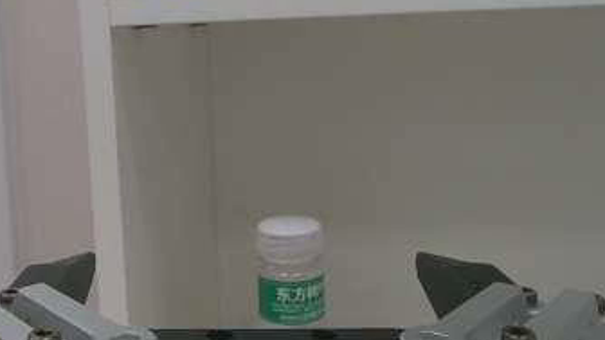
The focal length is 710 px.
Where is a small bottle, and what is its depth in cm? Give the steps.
Location: (292, 243)
Edges: (260, 270), (323, 270)
Apparent span = 323 - 260 = 63 px
Actual span ≈ 3.8 cm
Depth = focal length · actual span / apparent span = 710 · 3.8 / 63 = 42.8 cm
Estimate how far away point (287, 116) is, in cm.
61.9
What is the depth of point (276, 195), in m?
0.631
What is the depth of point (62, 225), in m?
0.687
